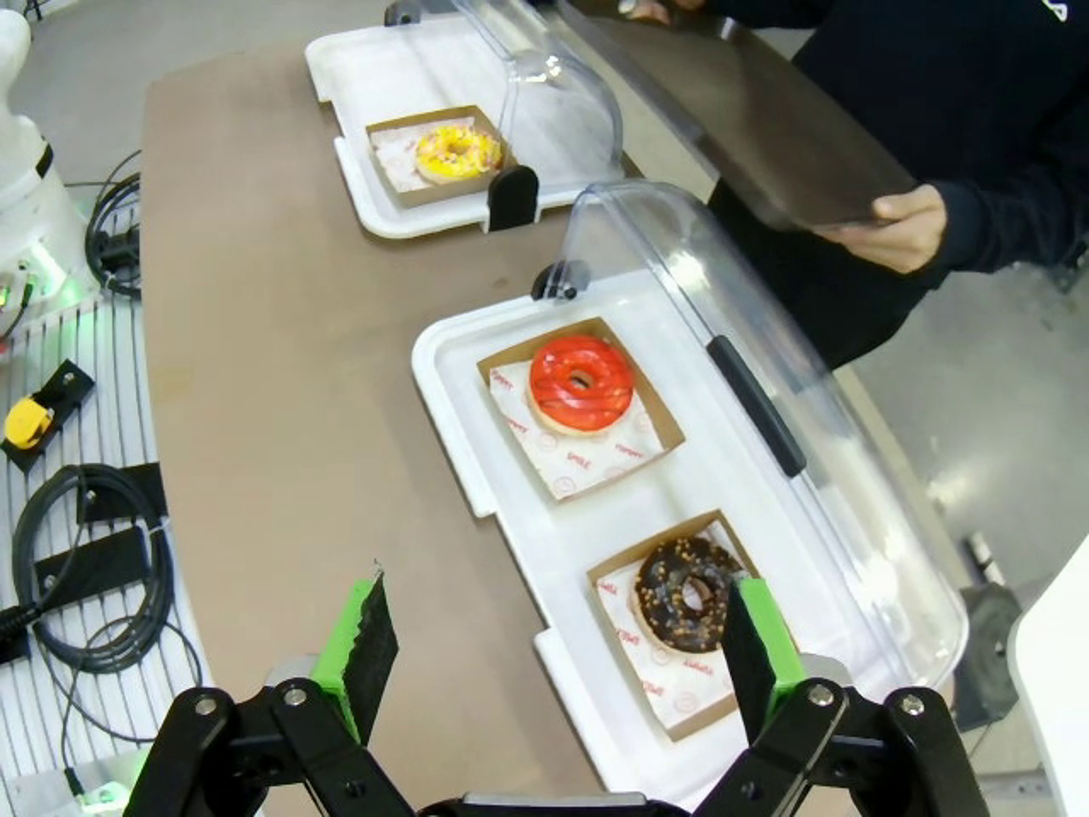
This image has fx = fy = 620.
Question: the depth at the lid at (x=633, y=228)? (in m) Answer in a sentence.
Answer: The distance from the camera to the lid at (x=633, y=228) is 0.410 meters.

Question: To grasp the red donut at (x=581, y=378), what opening width is needed? (in m) Answer in a sentence.
Answer: A grasp on the red donut at (x=581, y=378) requires a jaw opening of about 0.089 meters.

Question: please estimate depth for the yellow donut at (x=455, y=152)
(in m) Answer in a sentence.
Answer: The depth at the yellow donut at (x=455, y=152) is 0.644 meters.

